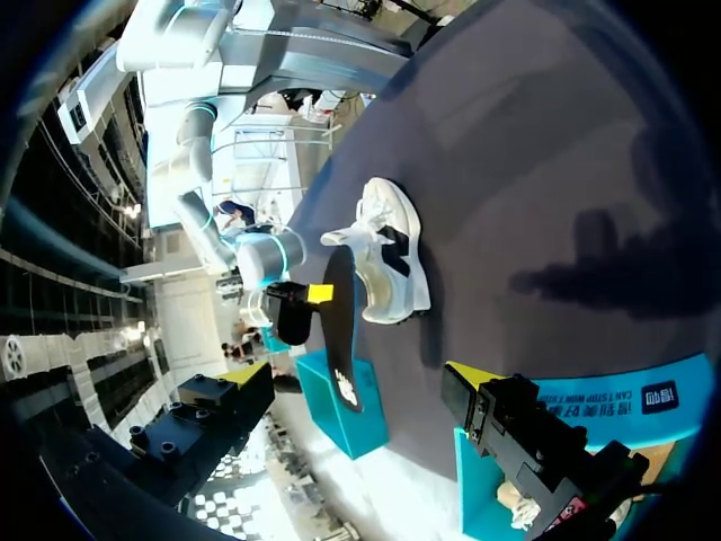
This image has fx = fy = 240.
pixel (x=447, y=175) distance from viewpoint	35.7 cm.
camera distance pixel (x=399, y=197) minus pixel (x=521, y=292)	14.7 cm.
distance pixel (x=399, y=197) to pixel (x=177, y=344)	770.5 cm.
foreground pick, pixel (x=273, y=319) vs pixel (x=177, y=344)	Pixel (x=273, y=319).
